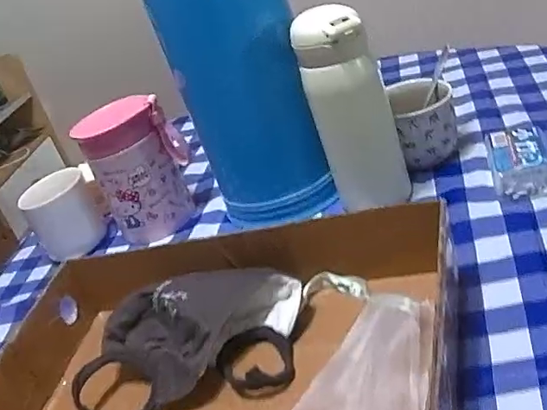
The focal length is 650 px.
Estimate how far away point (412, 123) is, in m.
0.58
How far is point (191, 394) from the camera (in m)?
0.46
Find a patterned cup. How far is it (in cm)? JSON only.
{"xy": [428, 130], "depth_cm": 58.4}
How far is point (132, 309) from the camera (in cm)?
50.4
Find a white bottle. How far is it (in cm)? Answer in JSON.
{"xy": [341, 79], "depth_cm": 50.8}
